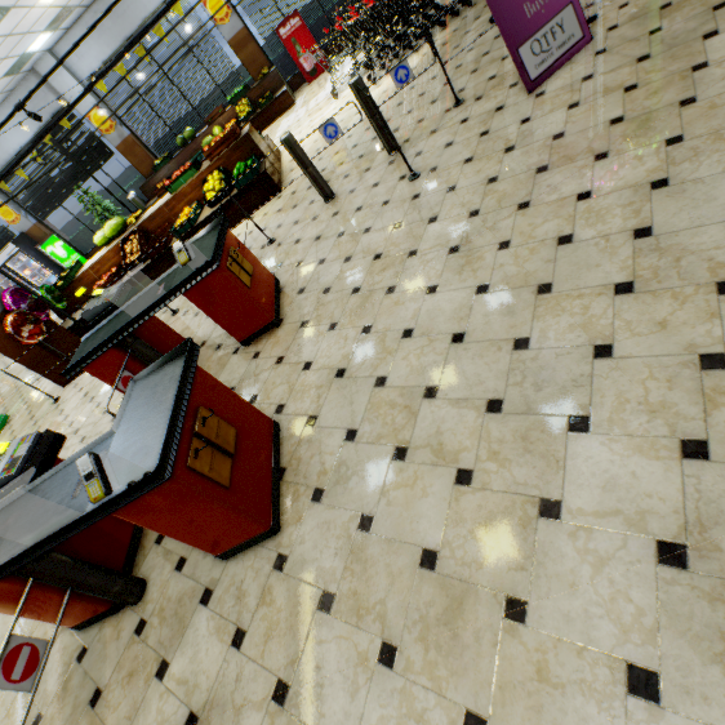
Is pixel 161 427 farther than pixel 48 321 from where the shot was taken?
No

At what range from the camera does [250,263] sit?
4.44m

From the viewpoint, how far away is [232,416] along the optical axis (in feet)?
9.28

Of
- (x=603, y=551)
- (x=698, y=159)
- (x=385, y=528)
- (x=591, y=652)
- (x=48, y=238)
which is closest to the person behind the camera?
(x=591, y=652)

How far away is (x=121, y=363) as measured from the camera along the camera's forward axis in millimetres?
4309

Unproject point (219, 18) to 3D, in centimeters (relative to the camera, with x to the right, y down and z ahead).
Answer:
(-421, -1015, 1160)

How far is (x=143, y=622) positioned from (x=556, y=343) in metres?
3.30

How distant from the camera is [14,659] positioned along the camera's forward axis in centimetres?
235

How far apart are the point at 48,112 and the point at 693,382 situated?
17747 millimetres

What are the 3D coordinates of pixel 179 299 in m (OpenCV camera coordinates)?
(-3.09, -1.06, 6.83)

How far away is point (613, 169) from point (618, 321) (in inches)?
55.8

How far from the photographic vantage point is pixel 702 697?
138 centimetres

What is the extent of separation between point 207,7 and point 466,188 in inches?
500

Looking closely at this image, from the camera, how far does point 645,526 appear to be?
1.70 meters

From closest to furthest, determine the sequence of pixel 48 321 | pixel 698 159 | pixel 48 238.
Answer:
pixel 698 159, pixel 48 321, pixel 48 238

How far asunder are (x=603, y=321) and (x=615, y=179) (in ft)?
4.18

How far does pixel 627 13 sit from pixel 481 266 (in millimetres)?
3517

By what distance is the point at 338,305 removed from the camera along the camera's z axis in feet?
12.9

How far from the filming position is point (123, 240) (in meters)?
8.19

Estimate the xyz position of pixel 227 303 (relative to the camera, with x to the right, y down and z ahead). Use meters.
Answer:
(-1.34, -0.59, 4.03)

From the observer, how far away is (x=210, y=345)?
504 cm

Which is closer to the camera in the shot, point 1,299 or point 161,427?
point 161,427

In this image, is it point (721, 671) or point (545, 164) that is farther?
point (545, 164)
